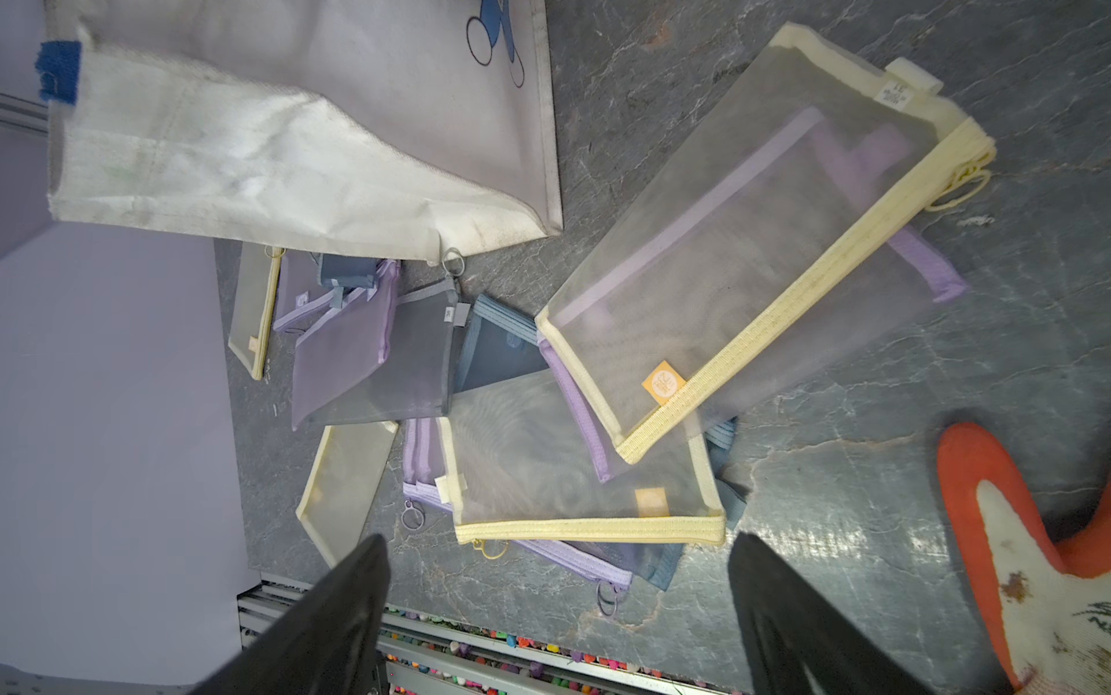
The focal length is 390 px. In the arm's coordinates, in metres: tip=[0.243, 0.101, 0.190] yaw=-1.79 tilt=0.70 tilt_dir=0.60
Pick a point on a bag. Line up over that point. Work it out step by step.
Bag: pixel (777, 198)
Where the gripper would land: (704, 426)
Error right in the image ≈ 0.038 m
Error up in the image ≈ 0.122 m
Image right, in the arm's axes = (cos(yaw), sin(yaw)) = (cos(-1.79), sin(-1.79)) = (-0.217, -0.976)
Image up, in the arm's axes = (-sin(yaw), cos(yaw)) = (0.976, -0.217)
Move = error right * image right + error up * image up = 0.038 * (-0.217, -0.976) + 0.122 * (0.976, -0.217) = (0.111, -0.064) m
Target = tip + move = (0.243, 0.101) + (0.111, -0.064) = (0.354, 0.037) m
Length of the move = sqrt(0.111^2 + (-0.064)^2) = 0.128 m
Lined up before the move (within 0.02 m)? 0.128 >= 0.02, so no
